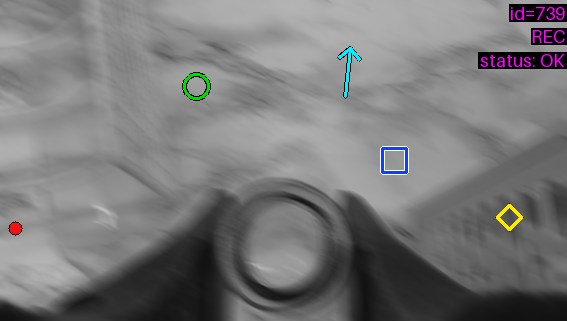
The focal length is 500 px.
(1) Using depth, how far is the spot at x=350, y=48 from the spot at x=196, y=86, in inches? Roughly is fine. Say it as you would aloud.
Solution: Five inches
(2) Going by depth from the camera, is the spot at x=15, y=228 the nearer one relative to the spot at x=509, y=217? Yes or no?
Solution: No
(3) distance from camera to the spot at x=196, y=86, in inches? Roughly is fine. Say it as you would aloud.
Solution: Sixteen inches
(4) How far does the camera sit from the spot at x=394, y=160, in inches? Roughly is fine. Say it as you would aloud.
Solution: Fifteen inches
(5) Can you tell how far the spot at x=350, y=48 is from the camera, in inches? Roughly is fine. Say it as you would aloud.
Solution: Sixteen inches
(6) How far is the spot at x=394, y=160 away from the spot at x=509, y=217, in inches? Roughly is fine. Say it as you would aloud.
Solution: Six inches
